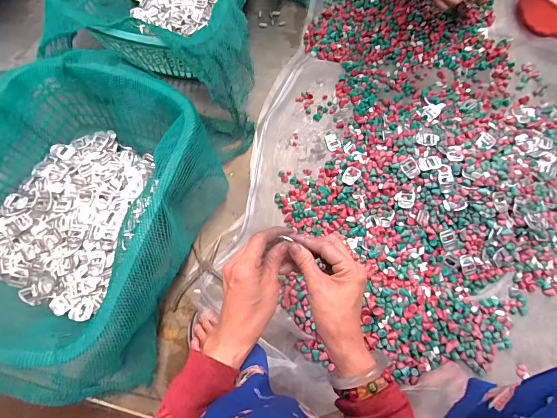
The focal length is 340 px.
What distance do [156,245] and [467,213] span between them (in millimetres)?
557

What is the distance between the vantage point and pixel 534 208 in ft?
2.082

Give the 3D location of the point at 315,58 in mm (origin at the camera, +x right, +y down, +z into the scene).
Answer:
(89, -359, 777)

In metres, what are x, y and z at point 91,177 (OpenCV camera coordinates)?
(-0.354, -0.061, 0.640)

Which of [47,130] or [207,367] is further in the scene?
[47,130]

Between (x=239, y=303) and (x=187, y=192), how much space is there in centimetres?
28.8

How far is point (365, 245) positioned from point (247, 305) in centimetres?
36.0

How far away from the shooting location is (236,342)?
0.338 m

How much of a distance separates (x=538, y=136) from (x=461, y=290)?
1.232ft

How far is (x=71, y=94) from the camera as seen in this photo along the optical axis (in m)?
0.635

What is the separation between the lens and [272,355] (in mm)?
532

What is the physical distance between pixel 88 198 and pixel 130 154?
11.6 cm

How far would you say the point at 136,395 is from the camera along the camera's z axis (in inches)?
22.88

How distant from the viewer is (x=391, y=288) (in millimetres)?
602

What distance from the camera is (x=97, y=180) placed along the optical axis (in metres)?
0.639

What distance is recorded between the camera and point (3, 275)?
0.573m

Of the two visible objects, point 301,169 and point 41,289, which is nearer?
point 41,289

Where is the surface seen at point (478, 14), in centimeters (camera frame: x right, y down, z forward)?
(49.8, -48.4, 80.0)

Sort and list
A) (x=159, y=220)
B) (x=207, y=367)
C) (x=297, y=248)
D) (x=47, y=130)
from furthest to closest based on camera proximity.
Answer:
(x=47, y=130) > (x=159, y=220) > (x=297, y=248) > (x=207, y=367)

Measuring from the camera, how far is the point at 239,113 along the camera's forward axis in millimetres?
666

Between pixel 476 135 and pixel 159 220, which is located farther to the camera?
pixel 476 135

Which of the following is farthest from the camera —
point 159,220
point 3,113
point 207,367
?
point 3,113

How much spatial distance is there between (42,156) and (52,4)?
28.9 cm
